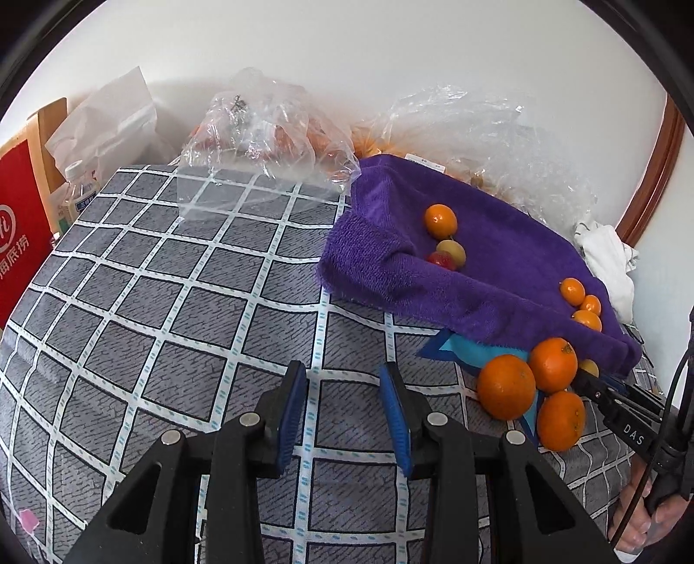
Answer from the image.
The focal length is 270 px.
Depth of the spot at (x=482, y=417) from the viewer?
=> Approx. 13.0 cm
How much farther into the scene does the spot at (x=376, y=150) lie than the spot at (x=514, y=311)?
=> Approx. 17.0 cm
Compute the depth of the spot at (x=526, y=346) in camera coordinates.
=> Approx. 16.7 cm
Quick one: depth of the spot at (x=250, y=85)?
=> Approx. 31.2 cm
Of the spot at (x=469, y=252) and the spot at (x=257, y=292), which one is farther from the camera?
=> The spot at (x=469, y=252)
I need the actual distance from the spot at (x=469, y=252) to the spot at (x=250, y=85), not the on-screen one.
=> Approx. 42.0 cm
